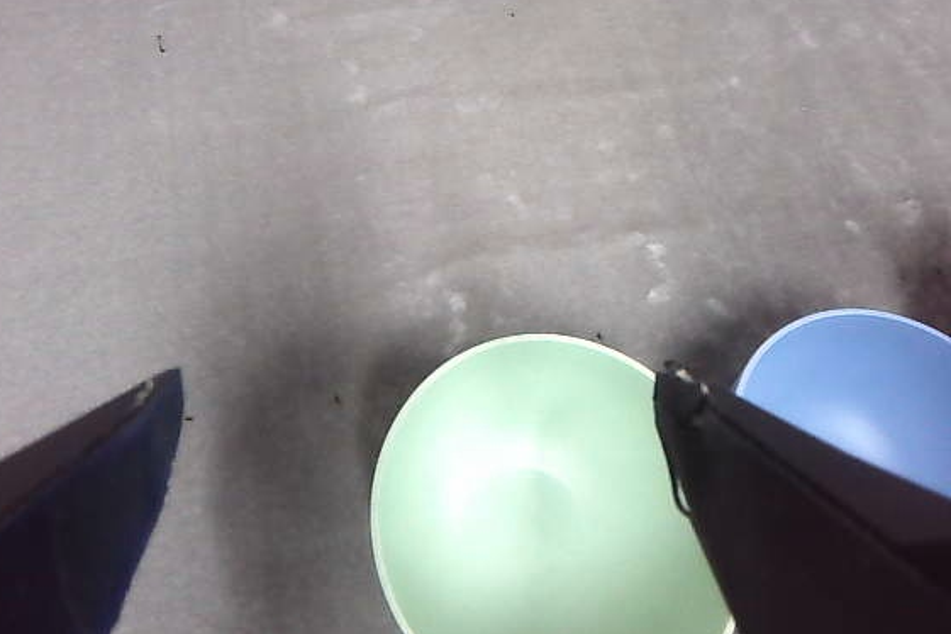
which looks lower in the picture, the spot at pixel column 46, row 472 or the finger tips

the spot at pixel column 46, row 472

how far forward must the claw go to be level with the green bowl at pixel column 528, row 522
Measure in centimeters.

18.3

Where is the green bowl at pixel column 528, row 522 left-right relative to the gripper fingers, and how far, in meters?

0.051 right

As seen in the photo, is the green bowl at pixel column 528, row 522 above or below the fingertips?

below

